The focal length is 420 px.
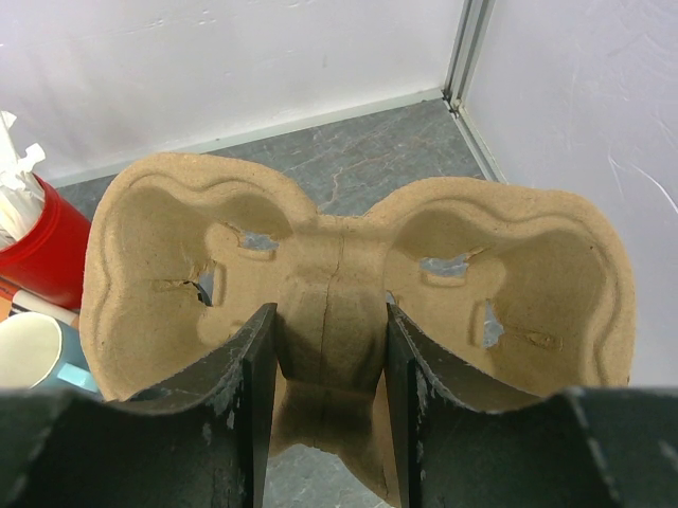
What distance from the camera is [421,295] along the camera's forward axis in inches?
6.63

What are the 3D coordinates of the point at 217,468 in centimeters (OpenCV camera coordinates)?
(-1.9, 3.4, 6.5)

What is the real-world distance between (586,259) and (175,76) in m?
0.567

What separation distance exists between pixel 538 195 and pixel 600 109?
0.379 metres

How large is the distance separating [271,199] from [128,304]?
7.6cm

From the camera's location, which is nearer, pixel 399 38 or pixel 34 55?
pixel 34 55

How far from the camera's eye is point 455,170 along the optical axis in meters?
0.601

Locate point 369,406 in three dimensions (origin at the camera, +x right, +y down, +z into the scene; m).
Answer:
(0.010, 0.050, 0.135)

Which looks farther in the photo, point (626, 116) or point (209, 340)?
point (626, 116)

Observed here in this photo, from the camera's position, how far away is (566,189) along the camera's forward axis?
1.660 feet

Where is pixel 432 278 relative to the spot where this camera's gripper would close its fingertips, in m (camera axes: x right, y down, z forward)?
(0.041, -0.011, 0.020)

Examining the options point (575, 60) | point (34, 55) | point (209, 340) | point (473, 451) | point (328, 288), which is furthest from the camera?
point (34, 55)

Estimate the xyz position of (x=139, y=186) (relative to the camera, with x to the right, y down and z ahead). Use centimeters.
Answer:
(-7.2, -2.5, 15.0)

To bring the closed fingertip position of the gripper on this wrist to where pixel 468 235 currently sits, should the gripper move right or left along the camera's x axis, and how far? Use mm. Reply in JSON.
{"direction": "right", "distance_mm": 47}

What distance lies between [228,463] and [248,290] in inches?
4.49

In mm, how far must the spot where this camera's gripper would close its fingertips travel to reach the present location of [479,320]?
65

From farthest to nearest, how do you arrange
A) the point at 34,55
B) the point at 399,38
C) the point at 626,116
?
the point at 399,38 → the point at 34,55 → the point at 626,116

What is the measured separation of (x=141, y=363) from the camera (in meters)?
0.167

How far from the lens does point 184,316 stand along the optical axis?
18.1cm

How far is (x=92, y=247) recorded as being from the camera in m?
0.158

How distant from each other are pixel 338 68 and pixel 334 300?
1.847 ft

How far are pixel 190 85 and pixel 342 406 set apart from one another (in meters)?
0.561

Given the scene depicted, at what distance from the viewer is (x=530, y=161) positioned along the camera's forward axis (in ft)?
1.841

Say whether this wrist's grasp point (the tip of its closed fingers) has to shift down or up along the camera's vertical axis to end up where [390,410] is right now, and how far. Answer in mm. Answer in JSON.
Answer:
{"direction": "down", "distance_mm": 23}

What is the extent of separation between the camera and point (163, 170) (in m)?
0.143

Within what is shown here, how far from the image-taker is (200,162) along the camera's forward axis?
140 millimetres

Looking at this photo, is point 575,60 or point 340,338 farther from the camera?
point 575,60
